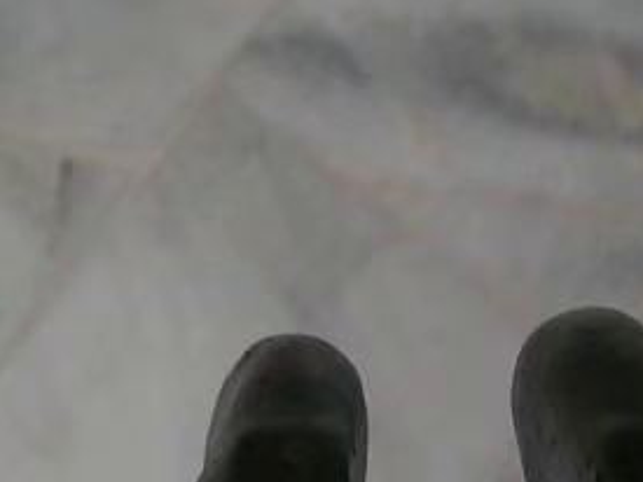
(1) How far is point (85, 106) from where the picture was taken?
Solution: around 0.674 m
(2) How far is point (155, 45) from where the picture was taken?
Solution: around 0.670 m
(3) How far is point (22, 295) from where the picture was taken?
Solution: around 0.668 m
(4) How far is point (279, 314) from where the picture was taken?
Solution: around 0.639 m
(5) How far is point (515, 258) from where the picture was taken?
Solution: around 0.619 m
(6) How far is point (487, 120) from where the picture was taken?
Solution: around 0.630 m
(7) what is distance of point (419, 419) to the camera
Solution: around 0.618 m
